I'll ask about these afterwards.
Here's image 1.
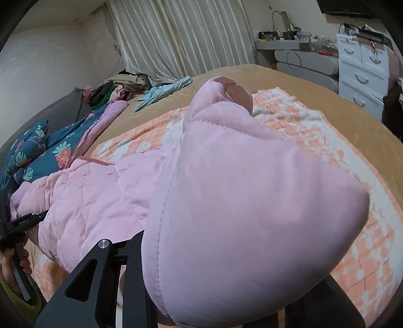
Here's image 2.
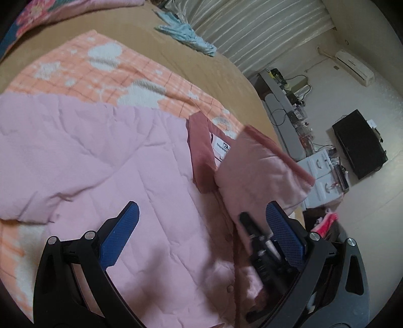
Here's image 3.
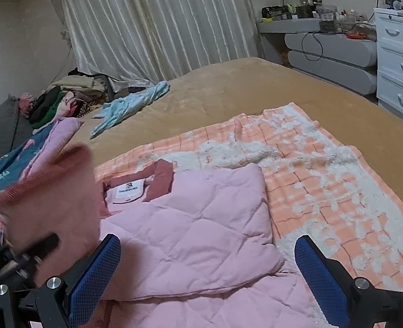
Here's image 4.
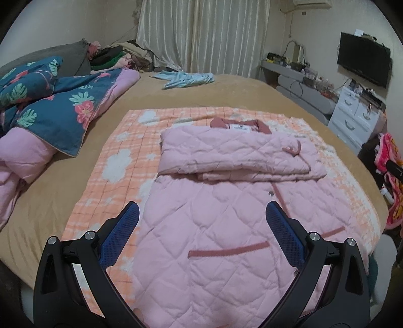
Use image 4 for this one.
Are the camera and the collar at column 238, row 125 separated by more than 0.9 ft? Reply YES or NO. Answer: YES.
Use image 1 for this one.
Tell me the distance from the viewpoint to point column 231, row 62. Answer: Around 7 ft.
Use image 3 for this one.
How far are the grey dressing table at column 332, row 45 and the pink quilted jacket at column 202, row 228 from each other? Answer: Around 5 ft.
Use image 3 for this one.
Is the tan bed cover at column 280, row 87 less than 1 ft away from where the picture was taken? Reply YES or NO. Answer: NO.
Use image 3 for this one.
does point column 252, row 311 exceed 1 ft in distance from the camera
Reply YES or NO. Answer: NO.
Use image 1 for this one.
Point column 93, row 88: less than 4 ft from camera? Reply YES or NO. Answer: NO.
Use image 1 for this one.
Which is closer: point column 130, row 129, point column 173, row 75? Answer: Point column 130, row 129.
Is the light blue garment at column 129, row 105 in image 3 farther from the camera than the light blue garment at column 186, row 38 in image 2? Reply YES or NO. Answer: YES.
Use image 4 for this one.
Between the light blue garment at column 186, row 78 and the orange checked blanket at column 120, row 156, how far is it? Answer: Around 3 ft.
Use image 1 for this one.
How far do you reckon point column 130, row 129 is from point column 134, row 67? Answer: Around 7 ft.
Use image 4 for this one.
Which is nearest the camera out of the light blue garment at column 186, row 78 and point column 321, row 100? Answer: The light blue garment at column 186, row 78.
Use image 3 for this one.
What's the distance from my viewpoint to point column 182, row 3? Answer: Around 7 ft.
